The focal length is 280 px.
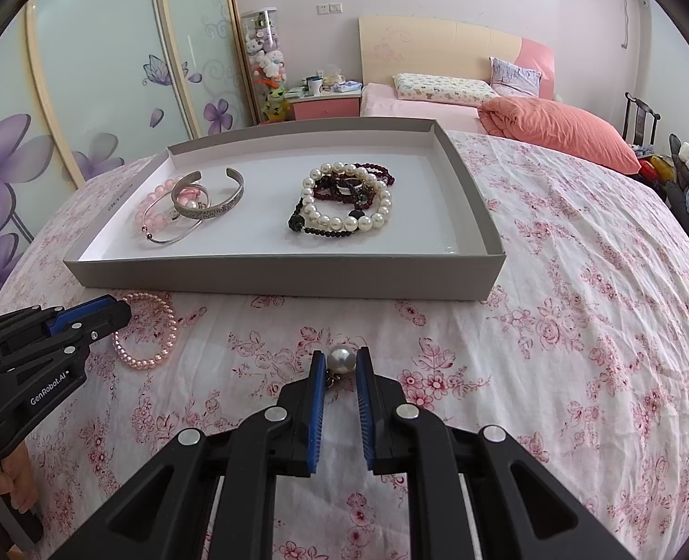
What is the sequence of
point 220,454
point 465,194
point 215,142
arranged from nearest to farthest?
point 220,454 < point 465,194 < point 215,142

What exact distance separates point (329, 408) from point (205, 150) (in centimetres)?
31.7

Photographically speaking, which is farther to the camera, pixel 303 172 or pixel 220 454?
pixel 303 172

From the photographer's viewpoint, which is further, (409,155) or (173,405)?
(409,155)

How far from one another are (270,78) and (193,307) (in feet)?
6.776

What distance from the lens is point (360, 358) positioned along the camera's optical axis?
0.361 ft

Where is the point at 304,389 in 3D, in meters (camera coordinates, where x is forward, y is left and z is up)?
(0.092, 0.014, -0.038)

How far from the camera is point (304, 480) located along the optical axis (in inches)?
3.68

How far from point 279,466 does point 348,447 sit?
0.158 ft

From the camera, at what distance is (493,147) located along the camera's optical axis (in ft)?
0.925

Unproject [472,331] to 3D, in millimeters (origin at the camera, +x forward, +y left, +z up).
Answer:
(133, -66, -26)

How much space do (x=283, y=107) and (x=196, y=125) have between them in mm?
704

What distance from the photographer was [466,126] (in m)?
1.100

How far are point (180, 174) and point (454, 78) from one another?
1970 millimetres

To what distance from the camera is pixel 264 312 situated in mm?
150

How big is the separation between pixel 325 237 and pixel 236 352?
91mm

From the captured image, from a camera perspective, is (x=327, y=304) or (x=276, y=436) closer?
(x=276, y=436)

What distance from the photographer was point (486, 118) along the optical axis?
1094 millimetres

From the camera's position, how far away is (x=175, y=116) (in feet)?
3.608

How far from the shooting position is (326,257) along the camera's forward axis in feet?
0.410

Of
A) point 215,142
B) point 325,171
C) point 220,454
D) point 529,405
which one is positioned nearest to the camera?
point 220,454

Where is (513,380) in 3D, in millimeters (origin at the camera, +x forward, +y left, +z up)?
(113, -81, -47)

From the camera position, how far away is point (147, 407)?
11.3 centimetres
